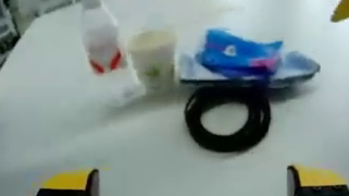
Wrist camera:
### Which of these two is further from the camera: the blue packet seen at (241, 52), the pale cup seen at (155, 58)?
The blue packet.

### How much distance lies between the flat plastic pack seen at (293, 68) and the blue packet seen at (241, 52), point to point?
About 3 in.

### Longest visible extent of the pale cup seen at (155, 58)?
About 4 in.

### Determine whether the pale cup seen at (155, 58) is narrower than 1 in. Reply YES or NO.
NO.

